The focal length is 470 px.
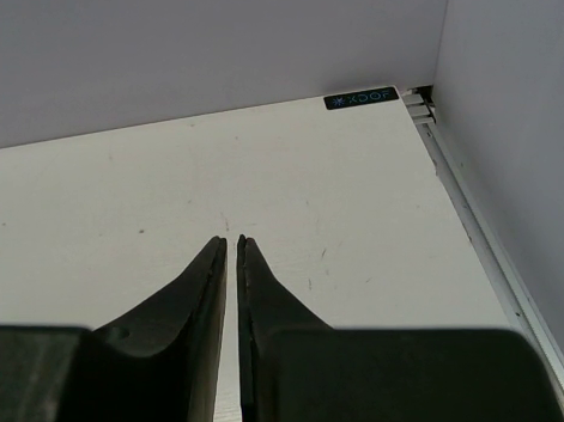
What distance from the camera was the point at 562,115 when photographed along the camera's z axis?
445 mm

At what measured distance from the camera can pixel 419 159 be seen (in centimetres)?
63.0

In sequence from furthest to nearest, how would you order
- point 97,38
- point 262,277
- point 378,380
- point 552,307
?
point 97,38 > point 552,307 > point 262,277 > point 378,380

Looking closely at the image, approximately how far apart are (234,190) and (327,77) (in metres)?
0.237

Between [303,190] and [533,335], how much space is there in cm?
30.0

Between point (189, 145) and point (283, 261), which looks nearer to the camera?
point (283, 261)

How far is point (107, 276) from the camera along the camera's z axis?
558 mm

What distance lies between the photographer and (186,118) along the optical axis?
73.0 centimetres

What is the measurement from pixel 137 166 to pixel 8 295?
24.1cm

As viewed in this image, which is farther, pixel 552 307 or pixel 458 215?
pixel 458 215

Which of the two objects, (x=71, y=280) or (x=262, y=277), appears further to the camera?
(x=71, y=280)

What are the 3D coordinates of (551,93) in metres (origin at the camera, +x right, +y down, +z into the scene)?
(0.255, -0.112, 0.455)

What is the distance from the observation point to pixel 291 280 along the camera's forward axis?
21.02 inches

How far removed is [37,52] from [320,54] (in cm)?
39.6

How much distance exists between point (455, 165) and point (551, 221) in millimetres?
180

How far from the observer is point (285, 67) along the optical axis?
0.688 meters

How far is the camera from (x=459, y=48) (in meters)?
0.629

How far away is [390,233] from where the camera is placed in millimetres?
560

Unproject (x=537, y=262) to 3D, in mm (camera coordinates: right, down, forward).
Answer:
(274, 55, 521)

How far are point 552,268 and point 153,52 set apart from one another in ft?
1.818

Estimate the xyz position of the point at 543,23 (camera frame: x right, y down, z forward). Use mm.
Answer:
(246, -178, 450)

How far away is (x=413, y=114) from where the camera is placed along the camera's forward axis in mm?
708

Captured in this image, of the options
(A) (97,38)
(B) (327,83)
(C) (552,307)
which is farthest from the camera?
(B) (327,83)
